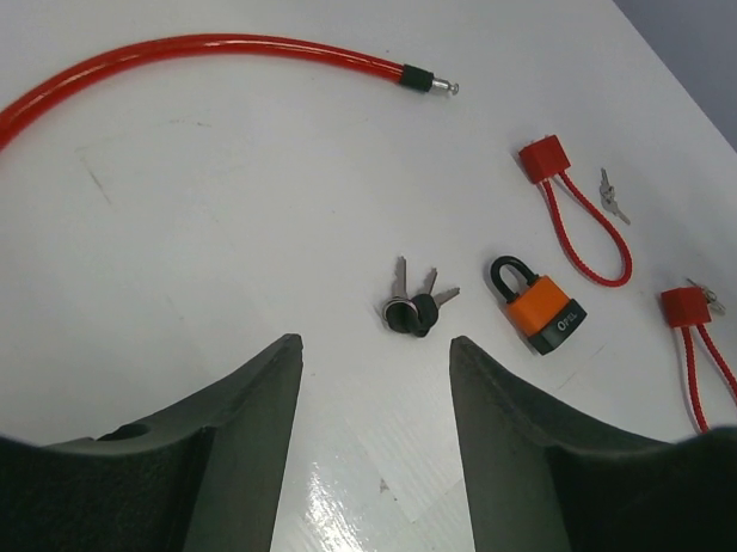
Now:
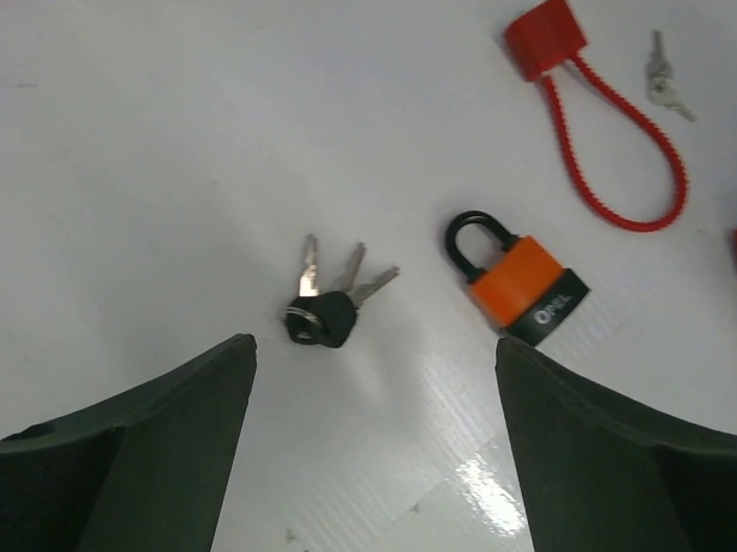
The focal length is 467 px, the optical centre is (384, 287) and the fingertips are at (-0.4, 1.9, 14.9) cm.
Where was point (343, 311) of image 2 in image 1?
[430, 308]
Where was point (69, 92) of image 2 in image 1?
[234, 136]
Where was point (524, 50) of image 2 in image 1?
[533, 164]
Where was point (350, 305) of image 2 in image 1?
[434, 305]
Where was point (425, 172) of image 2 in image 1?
[474, 229]
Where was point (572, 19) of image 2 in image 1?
[562, 150]
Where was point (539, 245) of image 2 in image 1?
[553, 282]
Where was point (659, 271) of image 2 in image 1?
[620, 314]
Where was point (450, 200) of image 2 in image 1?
[490, 249]
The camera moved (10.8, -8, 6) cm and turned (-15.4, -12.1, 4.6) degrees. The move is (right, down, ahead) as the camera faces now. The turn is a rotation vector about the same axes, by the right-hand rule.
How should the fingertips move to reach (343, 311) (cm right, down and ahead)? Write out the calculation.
In image 1: (430, 308)
Lens distortion: small
Without the rotation = (430, 308) rotated by (15.4, 12.1, -4.6) degrees = (533, 170)
Disparity in x = 533 - 343 = 190 px
Pixels from centre = 533 - 384 = 149 px
Depth = (focal length × move right - pixels from centre × move ahead) / disparity = (467 × 10.8 - 149 × 6) / 190 = (5043.6 - 894) / 190 = 4149.6 / 190 = 21.8 cm
Right of the camera = (x - centre x) × depth / focal length = (343 - 384) × 21.8 / 467 = -1.9 cm
Down from the camera = (y - centre y) × depth / focal length = (311 - 287) × 21.8 / 467 = 1.1 cm
From the fingertips = (right, down, depth) - fingertips = (-1.9, 1.1, 21.8) - (-0.4, 1.9, 14.9) = (-1.5, -0.8, 6.9) cm
Between the fingers? no
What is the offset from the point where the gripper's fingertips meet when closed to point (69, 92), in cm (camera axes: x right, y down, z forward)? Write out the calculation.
In image 1: (234, 136)
Lens distortion: small
Without the rotation = (234, 136) rotated by (15.4, 12.1, -4.6) degrees = (308, 3)
Disparity in x = 308 - 69 = 239 px
Pixels from centre = 308 - 384 = -76 px
Depth = (focal length × move right - pixels from centre × move ahead) / disparity = (467 × 10.8 - (-76) × 6) / 239 = (5043.6 - (-456)) / 239 = 5499.6 / 239 = 23.0 cm
Right of the camera ≈ -15.8 cm
Down from the camera ≈ -9.7 cm
From the fingertips = (right, down, depth) - fingertips = (-15.8, -9.7, 23.0) - (-0.4, 1.9, 14.9) = (-15.4, -11.6, 8.1) cm
Between the fingers? no
